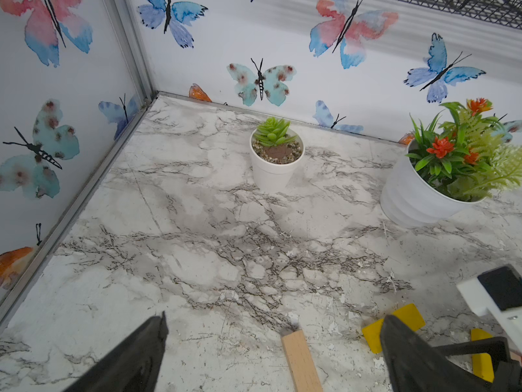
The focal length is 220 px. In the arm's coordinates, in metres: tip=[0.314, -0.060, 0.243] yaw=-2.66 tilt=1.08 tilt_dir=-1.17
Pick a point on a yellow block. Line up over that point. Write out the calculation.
Yellow block: at (407, 313)
Spot straight below the gripper: (240, 350)
Offset right in the image ≈ 0.232 m
Offset up in the image ≈ 0.041 m
Image right, in the arm's axes = (cos(yaw), sin(yaw)) = (cos(-2.66), sin(-2.66)) = (-0.886, -0.463)
Image up, in the arm's axes = (-sin(yaw), cos(yaw)) = (0.463, -0.886)
Move = offset right × image right + offset up × image up = 0.232 × (-0.886, -0.463) + 0.041 × (0.463, -0.886) = (-0.187, -0.144) m
Goal = tip + move = (0.314, -0.060) + (-0.187, -0.144) = (0.127, -0.204) m
Length of the move = √((-0.187)² + (-0.144)²) = 0.236 m
Lined up before moving (within 0.02 m)? 0.236 ≥ 0.02, so no
